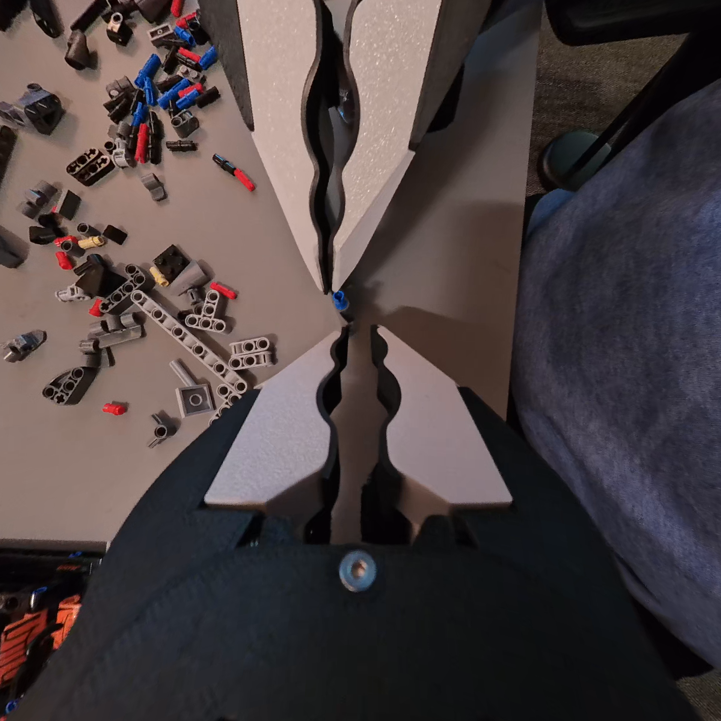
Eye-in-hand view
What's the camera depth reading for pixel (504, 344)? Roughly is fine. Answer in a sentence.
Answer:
Pixel (504, 344) sits about 17 cm away.
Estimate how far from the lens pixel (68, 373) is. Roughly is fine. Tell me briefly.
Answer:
17 cm.
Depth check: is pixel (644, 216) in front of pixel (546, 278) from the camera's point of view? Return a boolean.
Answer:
True
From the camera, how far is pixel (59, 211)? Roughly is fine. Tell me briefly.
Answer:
Depth: 18 cm.
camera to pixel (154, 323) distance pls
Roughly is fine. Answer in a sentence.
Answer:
I'd say 18 cm.
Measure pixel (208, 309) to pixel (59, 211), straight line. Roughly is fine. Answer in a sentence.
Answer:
I'd say 11 cm.
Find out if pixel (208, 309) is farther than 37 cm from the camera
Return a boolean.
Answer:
False
